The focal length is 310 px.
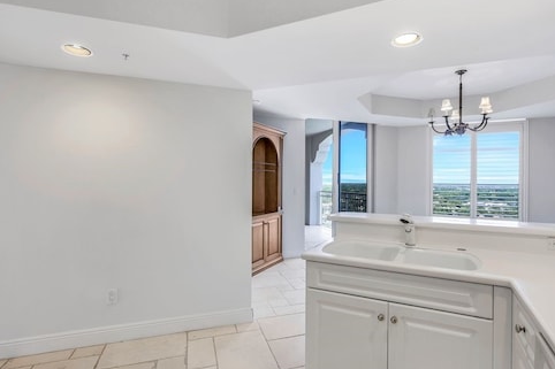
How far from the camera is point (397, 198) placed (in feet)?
19.4

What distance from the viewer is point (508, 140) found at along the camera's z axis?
509 cm

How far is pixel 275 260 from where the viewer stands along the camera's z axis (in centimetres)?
499

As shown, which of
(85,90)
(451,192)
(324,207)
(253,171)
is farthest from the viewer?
(324,207)

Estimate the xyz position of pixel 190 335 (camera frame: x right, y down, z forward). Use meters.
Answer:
(-0.75, 1.32, 2.81)

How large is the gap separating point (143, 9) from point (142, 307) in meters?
2.32

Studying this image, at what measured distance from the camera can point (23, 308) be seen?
2.54m

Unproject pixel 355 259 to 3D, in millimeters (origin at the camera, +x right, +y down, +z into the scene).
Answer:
(427, 407, 1688)

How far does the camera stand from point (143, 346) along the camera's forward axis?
2639mm

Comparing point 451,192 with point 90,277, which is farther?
point 451,192

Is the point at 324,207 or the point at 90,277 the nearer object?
the point at 90,277

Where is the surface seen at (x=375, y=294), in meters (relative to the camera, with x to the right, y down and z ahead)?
(0.53, 0.59, 1.64)

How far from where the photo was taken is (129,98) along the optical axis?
2.70m

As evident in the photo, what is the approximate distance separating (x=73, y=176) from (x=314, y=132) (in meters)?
6.95

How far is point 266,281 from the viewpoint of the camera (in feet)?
13.8

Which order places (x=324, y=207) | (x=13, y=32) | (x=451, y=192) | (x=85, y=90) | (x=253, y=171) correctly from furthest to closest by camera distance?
1. (x=324, y=207)
2. (x=451, y=192)
3. (x=253, y=171)
4. (x=85, y=90)
5. (x=13, y=32)

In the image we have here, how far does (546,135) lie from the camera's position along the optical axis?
474 centimetres

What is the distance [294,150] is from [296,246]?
1.64m

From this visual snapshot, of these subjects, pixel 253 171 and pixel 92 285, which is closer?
pixel 92 285

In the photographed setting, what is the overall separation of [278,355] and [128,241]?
5.10ft

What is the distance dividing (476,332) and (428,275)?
32 centimetres

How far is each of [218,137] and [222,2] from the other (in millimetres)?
1269

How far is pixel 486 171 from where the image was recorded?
526 centimetres
